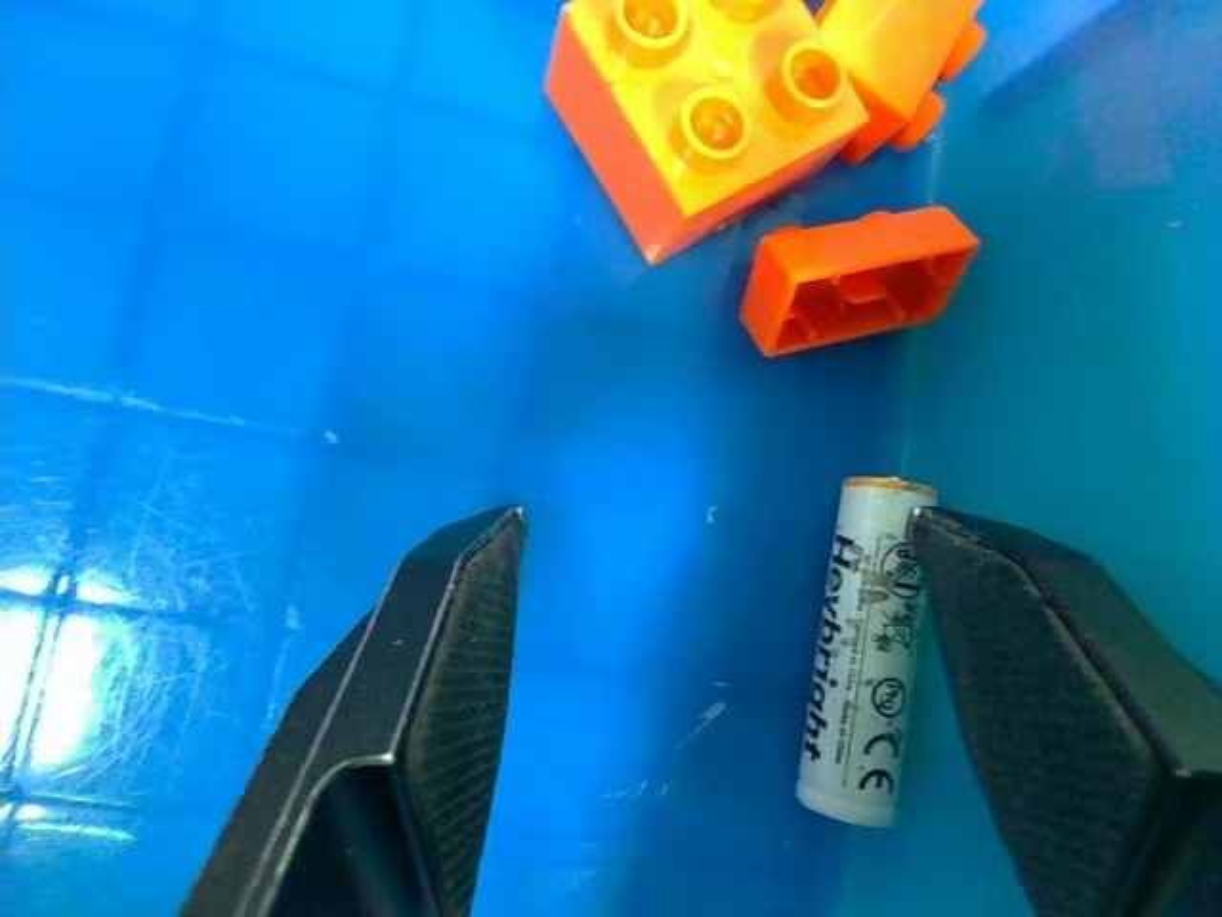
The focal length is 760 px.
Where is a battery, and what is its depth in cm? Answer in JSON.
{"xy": [871, 650], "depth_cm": 11.2}
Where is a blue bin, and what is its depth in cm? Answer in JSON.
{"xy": [230, 285], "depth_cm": 11.4}
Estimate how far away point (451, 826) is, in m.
0.068
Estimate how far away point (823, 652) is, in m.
0.117
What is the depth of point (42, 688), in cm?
10.4
